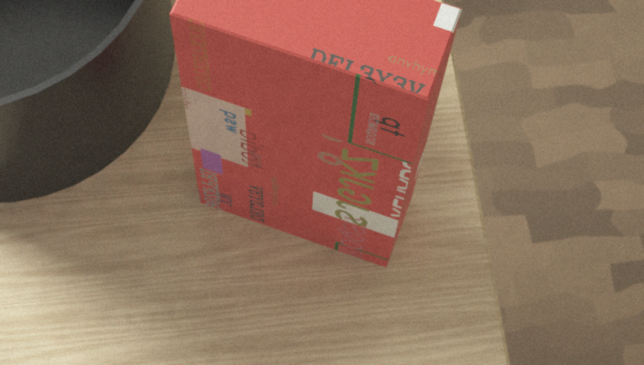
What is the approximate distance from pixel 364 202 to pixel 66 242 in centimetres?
14.8

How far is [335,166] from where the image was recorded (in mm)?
445

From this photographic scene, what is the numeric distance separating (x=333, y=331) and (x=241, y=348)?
42 millimetres

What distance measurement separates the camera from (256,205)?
0.511 metres

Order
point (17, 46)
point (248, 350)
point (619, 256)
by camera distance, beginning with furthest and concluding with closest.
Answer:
point (619, 256), point (17, 46), point (248, 350)

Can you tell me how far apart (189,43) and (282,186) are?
10.2 cm

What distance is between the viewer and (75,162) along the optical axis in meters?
0.516

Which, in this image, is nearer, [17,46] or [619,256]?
[17,46]

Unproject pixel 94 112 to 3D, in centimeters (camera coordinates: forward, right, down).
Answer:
(48.9, -9.8, -3.0)

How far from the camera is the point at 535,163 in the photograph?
151.4cm

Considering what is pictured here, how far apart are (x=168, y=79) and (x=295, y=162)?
0.127 metres

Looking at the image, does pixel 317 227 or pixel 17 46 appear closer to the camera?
pixel 317 227

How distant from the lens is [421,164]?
1.789ft

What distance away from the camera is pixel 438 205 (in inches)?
21.14

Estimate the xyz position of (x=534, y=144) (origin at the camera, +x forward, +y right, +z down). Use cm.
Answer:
(152.6, 28.5, -5.1)

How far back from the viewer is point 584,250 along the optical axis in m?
1.466

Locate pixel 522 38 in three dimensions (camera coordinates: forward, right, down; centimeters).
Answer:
(159.3, 28.1, -20.2)

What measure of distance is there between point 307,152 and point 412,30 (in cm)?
7.9

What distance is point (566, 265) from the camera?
1457mm

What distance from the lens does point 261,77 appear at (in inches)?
15.80

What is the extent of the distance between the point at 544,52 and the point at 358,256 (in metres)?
1.123

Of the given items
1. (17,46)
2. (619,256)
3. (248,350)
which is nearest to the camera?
(248,350)
